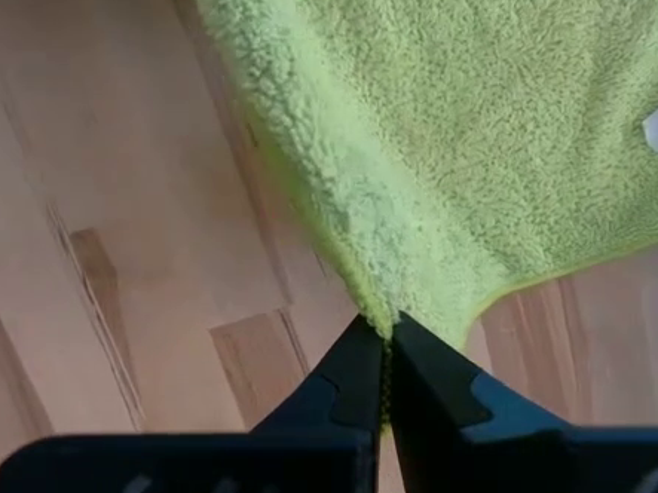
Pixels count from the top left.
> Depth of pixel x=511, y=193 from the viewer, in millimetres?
About 228 millimetres.
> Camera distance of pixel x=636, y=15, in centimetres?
Estimated at 21.7 centimetres.
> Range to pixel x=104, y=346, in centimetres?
Estimated at 22.9 centimetres.
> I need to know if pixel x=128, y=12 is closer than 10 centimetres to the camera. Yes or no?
No.
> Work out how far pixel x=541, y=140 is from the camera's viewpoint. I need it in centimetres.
22.5 centimetres.
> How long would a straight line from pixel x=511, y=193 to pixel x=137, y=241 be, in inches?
About 6.9 inches apart.
